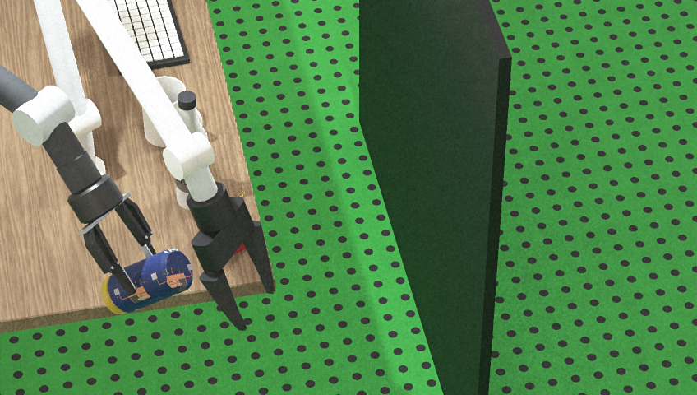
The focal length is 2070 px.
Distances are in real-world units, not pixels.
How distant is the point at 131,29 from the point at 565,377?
42.93 inches

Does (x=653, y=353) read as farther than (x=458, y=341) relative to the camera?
Yes

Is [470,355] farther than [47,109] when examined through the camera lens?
Yes

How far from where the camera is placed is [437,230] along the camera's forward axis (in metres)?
3.842

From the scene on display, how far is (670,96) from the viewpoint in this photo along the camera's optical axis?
15.262 ft

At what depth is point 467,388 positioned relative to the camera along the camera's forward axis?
12.394ft

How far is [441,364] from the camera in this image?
4.004 m

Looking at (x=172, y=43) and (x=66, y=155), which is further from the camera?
(x=172, y=43)

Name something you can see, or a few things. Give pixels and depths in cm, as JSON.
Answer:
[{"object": "jar", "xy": [149, 281], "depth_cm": 286.6}]

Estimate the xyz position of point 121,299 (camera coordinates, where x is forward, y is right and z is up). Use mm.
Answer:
(2903, -319, -143)

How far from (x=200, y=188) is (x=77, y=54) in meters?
0.826

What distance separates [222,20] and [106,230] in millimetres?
1461

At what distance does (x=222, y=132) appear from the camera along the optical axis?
363.8 centimetres

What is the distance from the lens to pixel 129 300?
2.899 m

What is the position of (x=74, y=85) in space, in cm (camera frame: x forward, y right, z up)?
(339.5, -45.0, 18.4)

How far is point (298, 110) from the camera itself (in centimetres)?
462.2

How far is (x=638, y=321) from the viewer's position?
164.23 inches

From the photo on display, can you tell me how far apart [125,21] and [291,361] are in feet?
2.511
